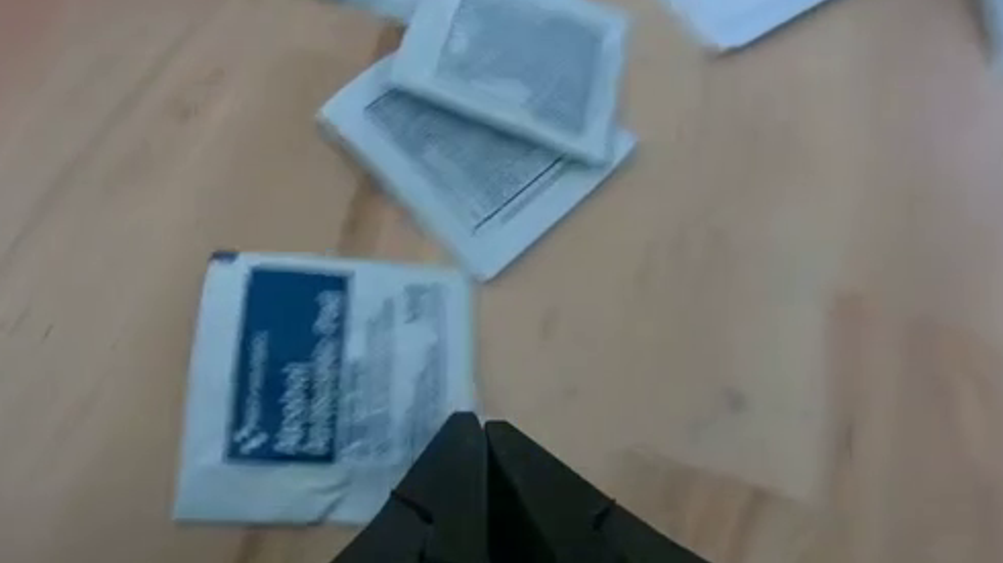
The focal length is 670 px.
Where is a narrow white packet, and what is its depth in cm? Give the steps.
Location: (512, 46)
Endpoints: (412, 17), (616, 91)
Apparent size = √((616 - 412)² + (91 - 17)²) = 217 px
True size ≈ 5.0 cm
Distance = focal length × true size / apparent size = 670 × 5.0 / 217 = 15.4 cm
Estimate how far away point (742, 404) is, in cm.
13.0
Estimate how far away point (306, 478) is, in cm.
11.1
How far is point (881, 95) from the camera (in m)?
0.168
